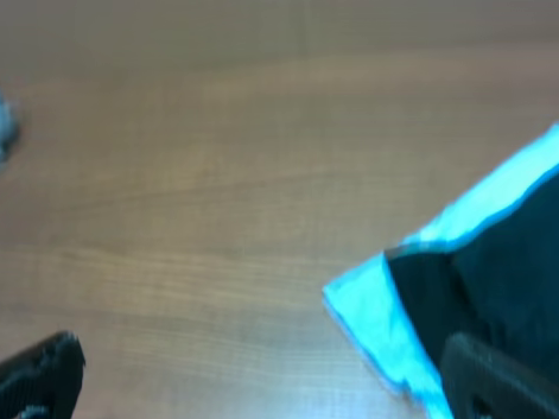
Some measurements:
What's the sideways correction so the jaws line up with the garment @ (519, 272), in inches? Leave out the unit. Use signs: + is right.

+8.5

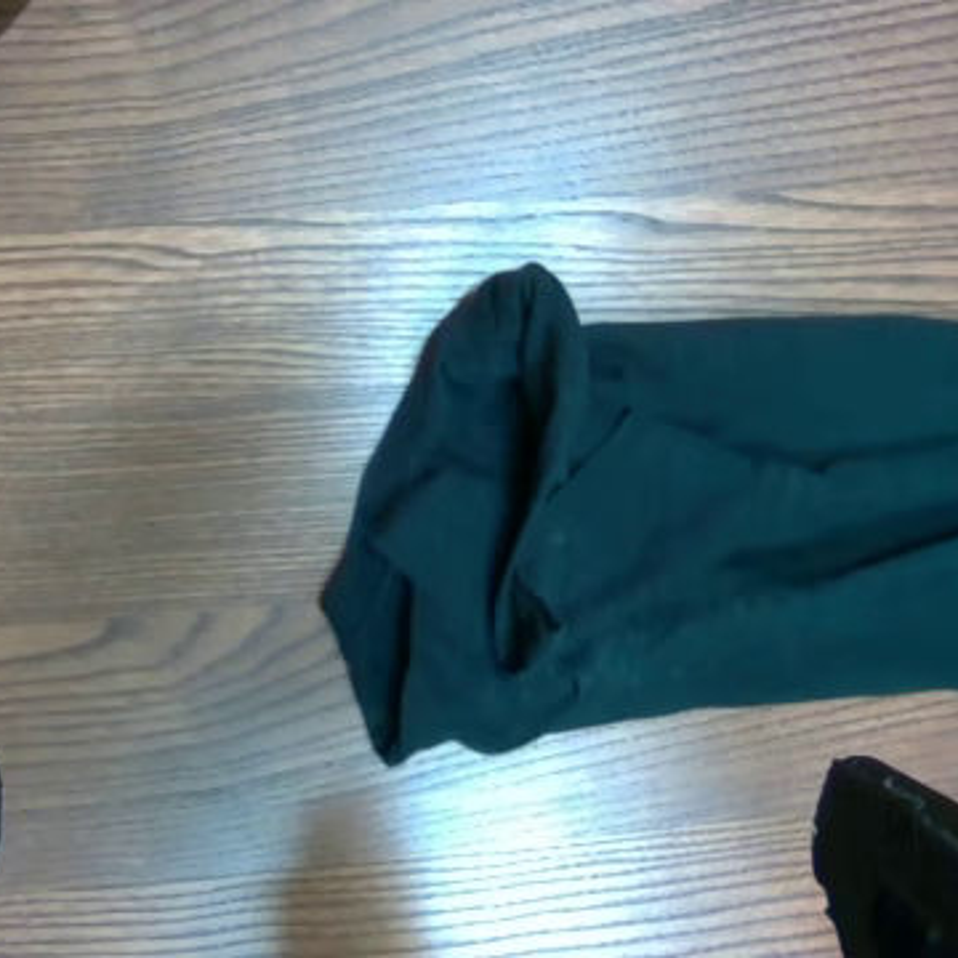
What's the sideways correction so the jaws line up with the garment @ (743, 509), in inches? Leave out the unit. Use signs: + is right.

+5.7

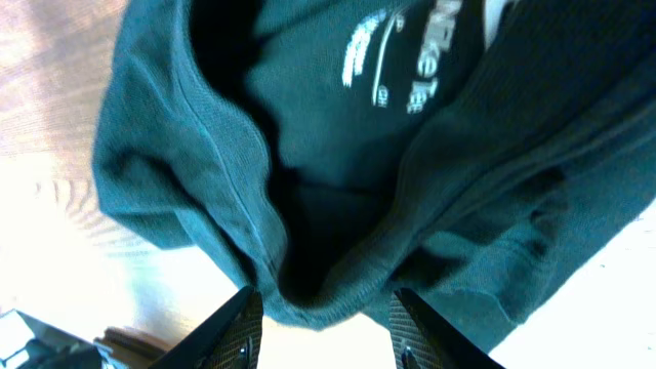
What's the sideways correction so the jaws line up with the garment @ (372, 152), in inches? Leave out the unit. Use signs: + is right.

+0.7

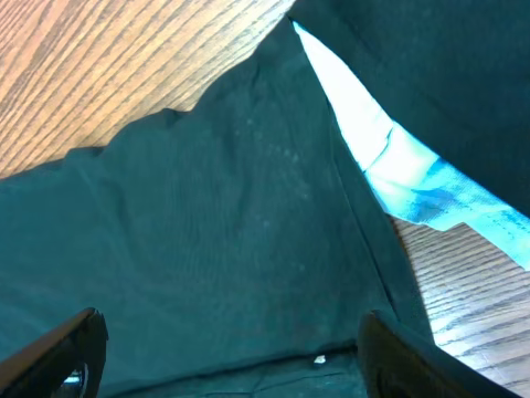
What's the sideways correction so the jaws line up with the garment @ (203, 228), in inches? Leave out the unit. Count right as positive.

-0.7

